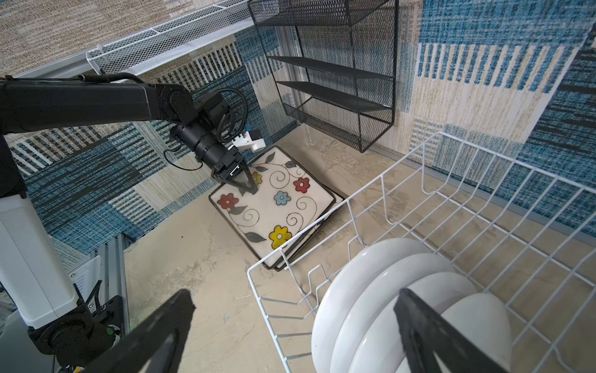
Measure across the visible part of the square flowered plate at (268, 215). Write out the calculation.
True size ≈ 22.6 cm
Edges: (233, 228), (307, 172)
Size in pixels = √((307 − 233)² + (228 − 172)²) = 93 px
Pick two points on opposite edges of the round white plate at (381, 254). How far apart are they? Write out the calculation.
True size ≈ 15.3 cm
Edges: (311, 350), (403, 238)
Size in pixels = √((403 − 311)² + (350 − 238)²) = 145 px
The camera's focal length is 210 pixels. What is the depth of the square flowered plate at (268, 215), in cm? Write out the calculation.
Depth = focal length × true size / size in pixels = 210 × 22.6 / 93 = 51.0 cm
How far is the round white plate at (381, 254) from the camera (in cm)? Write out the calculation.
Depth = focal length × true size / size in pixels = 210 × 15.3 / 145 = 22.2 cm
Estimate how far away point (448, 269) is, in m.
0.219
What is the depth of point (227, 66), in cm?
63.5
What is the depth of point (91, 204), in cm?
57.4
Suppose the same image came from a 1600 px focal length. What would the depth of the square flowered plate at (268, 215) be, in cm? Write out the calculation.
Depth = focal length × true size / size in pixels = 1600 × 22.6 / 93 = 388.8 cm
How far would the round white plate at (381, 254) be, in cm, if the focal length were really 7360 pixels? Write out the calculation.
Depth = focal length × true size / size in pixels = 7360 × 15.3 / 145 = 776.6 cm
